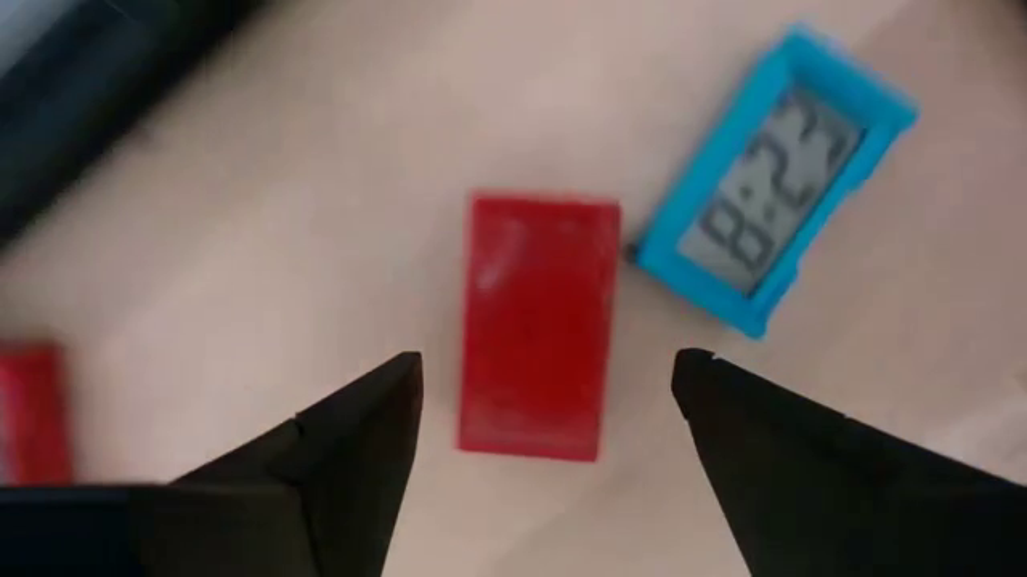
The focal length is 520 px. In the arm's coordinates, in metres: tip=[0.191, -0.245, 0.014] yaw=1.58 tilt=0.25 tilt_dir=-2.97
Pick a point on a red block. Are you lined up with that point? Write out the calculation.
Red block: at (538, 327)
Where the gripper would land: (558, 359)
Gap right in the image ≈ -0.005 m
Gap up in the image ≈ 0.007 m
Image right, in the arm's axes = (cos(yaw), sin(yaw)) = (cos(1.58), sin(1.58)) = (-0.009, 1.000)
Image up, in the arm's axes = (-sin(yaw), cos(yaw)) = (-1.000, -0.009)
Move = gap right × image right + gap up × image up = -0.005 × (-0.009, 1.000) + 0.007 × (-1.000, -0.009) = (-0.007, -0.005) m
Goal = tip + move = (0.191, -0.245) + (-0.007, -0.005) = (0.184, -0.250) m
Length of the move = √((-0.007)² + (-0.005)²) = 0.009 m
Lined up (within 0.02 m)? 0.009 < 0.02, so yes
